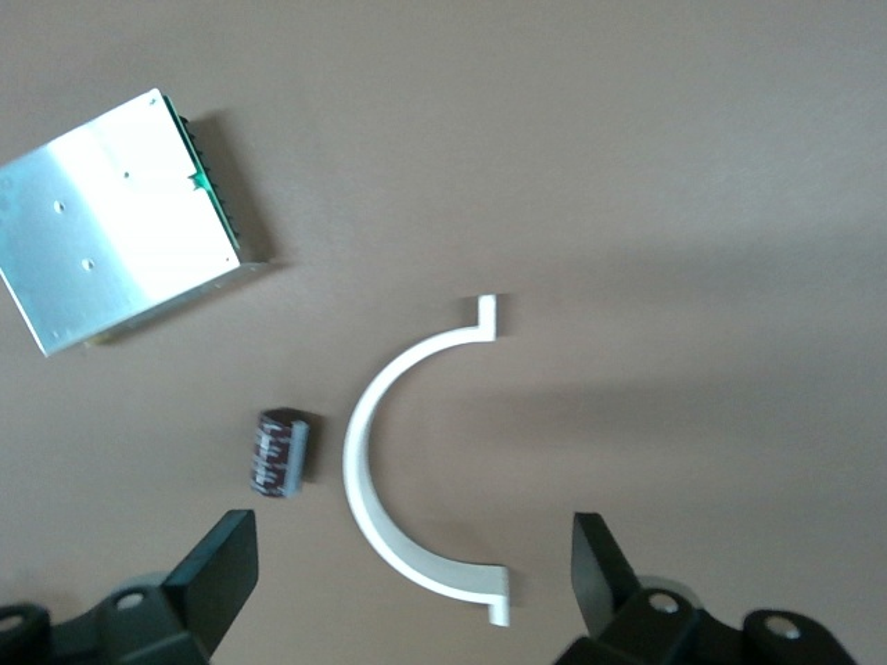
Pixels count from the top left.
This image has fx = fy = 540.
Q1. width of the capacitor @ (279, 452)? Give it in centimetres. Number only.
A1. 3.0

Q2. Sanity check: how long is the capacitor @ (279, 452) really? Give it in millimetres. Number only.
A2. 52

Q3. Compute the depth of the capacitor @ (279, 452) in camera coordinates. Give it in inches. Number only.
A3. 12.3

